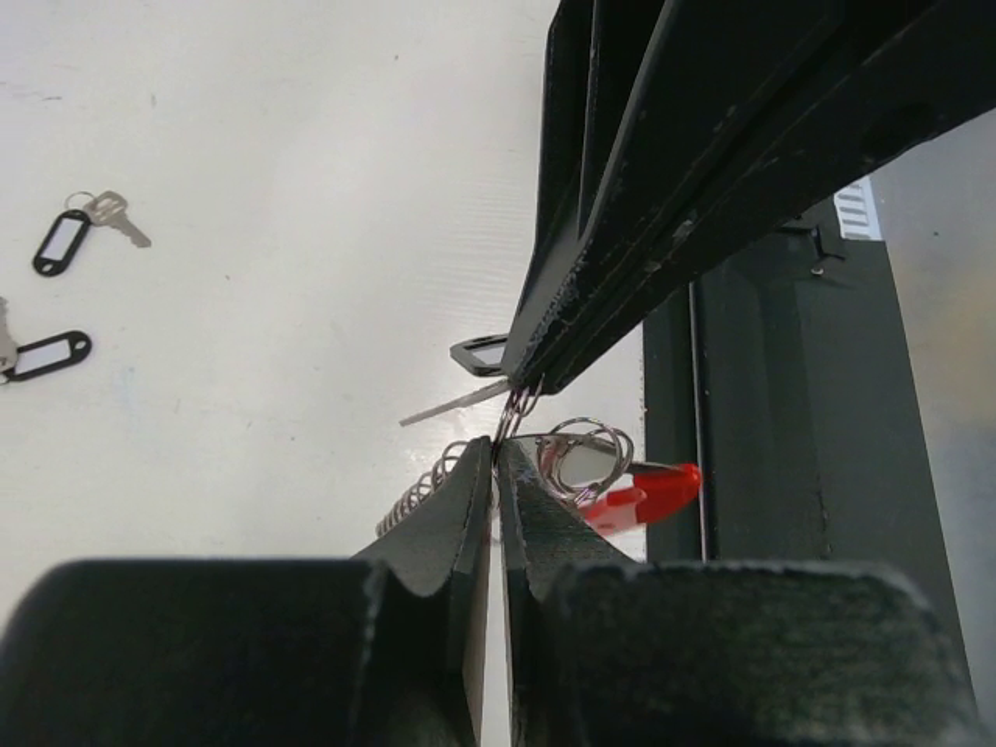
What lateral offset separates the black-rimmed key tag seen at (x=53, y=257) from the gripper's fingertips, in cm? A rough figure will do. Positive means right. -27
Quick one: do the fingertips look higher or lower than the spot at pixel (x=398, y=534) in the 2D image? higher
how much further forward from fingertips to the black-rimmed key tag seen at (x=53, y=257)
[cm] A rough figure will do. 21
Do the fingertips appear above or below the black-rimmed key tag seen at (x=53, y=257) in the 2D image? below
